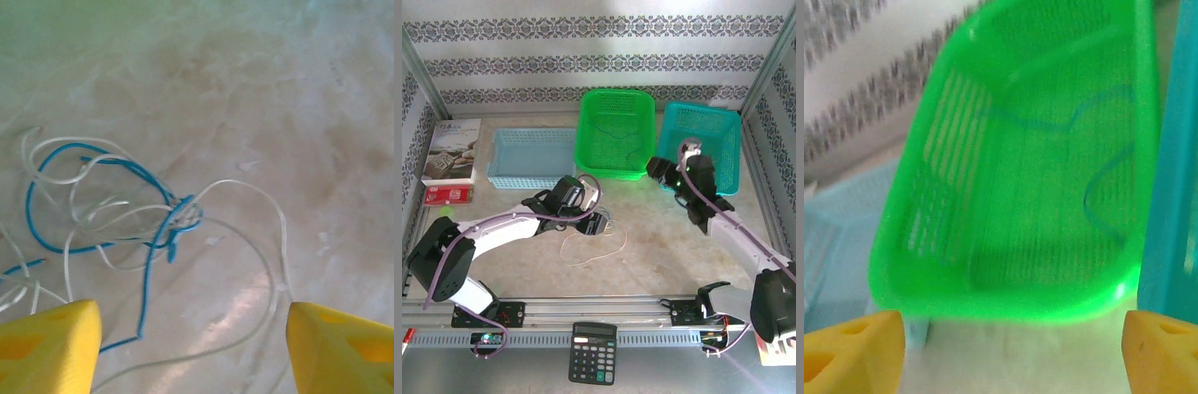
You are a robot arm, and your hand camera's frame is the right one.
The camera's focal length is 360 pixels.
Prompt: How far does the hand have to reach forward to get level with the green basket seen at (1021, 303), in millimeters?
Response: 93

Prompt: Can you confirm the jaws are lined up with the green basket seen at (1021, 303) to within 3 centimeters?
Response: no

